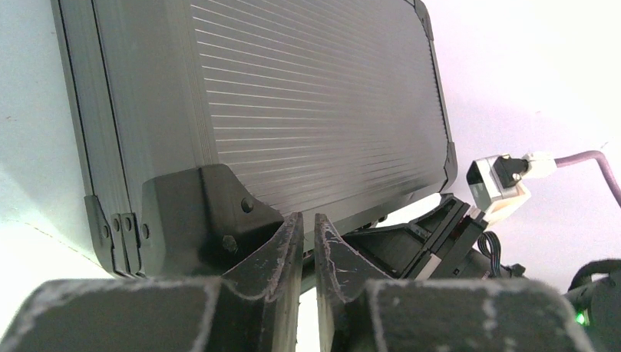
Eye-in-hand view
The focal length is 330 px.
### What is the true 3D distance from the surface at (274, 299) to the surface at (361, 68)? [m]
0.201

### What's the depth to the surface at (147, 256)? [m]
0.125

### Estimate the distance from the camera to the surface at (31, 65). [m]
0.159

### How much distance separates the camera from the surface at (258, 127)? [m]
0.146

### how about the surface at (274, 299), is it farther than 0.03 m from the camera
Yep

### Please compute the straight-line distance between the surface at (15, 90) and the surface at (315, 130). [m]
0.144

### From this vantage point, how far off is the surface at (361, 68)? [m]
0.230

